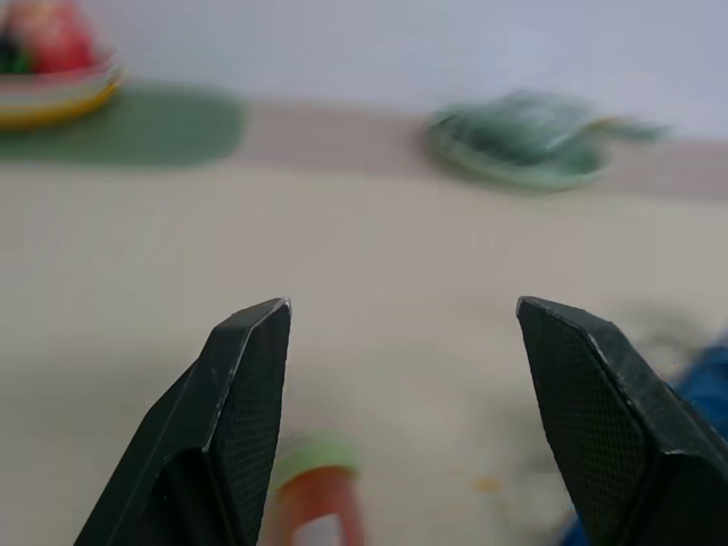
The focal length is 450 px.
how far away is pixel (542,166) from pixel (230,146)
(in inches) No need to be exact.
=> ~12 inches
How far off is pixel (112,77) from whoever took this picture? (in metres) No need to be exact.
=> ~0.46 metres
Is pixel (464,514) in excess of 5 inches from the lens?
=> yes
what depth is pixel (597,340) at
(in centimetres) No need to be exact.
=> ~7 centimetres
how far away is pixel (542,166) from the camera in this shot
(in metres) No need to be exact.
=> ~0.45 metres
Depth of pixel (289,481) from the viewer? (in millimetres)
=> ~177 millimetres
